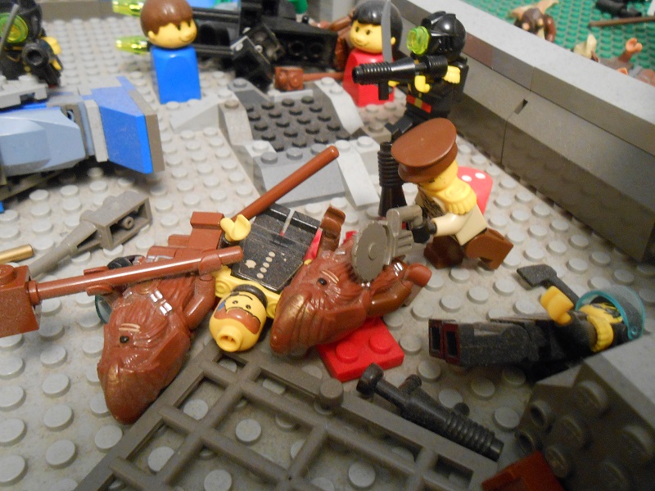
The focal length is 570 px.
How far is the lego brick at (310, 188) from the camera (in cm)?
17.2
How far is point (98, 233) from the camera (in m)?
0.140
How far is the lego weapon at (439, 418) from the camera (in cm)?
10.9
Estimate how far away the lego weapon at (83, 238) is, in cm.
14.4
